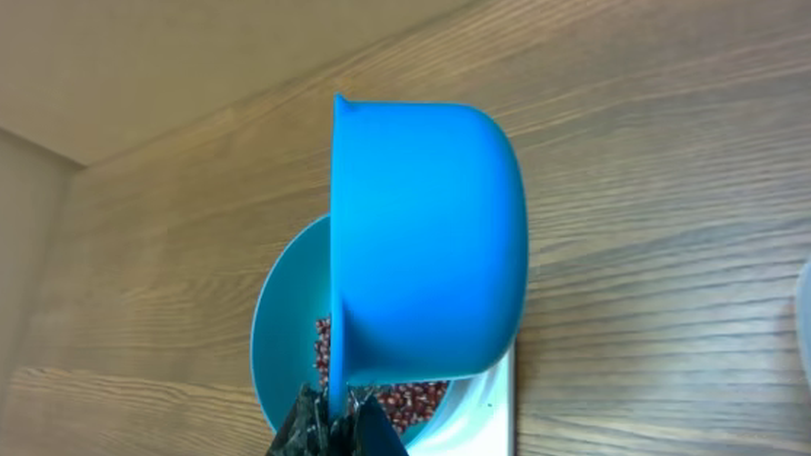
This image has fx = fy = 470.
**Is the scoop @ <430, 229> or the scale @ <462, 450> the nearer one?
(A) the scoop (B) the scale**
A

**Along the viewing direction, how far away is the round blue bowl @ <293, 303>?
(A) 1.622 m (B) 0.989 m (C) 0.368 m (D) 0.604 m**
C

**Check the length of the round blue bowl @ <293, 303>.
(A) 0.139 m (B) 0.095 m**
A

